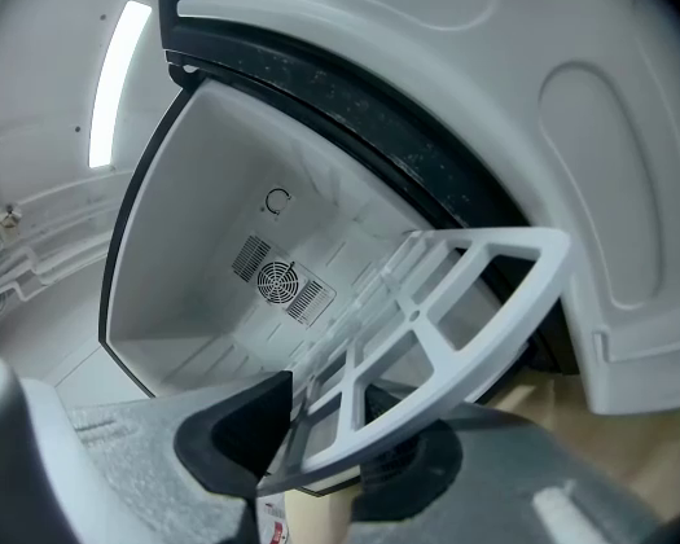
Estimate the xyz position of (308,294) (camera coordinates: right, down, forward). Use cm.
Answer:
(-5.9, 4.3, 36.8)

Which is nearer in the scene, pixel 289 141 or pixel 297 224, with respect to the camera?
pixel 289 141

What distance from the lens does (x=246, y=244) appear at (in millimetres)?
348

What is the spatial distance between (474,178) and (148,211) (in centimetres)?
27.3

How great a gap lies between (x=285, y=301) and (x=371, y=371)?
1.050ft

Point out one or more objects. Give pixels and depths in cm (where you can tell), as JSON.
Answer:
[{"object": "round fan vent", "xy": [277, 284], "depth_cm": 36.2}, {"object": "shelf", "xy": [437, 342]}]

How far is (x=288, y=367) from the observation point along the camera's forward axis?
0.399m

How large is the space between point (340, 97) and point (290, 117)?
2.88 inches

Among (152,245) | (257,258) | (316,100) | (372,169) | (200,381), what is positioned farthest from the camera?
(257,258)

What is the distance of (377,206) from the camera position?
16.1 cm

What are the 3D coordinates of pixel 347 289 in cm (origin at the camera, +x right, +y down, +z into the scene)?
(1.5, 3.3, 36.8)

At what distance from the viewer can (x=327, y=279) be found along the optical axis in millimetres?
363

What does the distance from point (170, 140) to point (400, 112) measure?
198 millimetres

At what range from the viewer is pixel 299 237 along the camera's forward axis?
0.346m

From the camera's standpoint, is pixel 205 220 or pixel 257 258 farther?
pixel 257 258

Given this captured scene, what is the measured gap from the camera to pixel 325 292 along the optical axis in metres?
0.368

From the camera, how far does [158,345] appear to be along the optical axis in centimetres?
23.6

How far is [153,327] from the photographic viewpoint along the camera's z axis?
247 mm
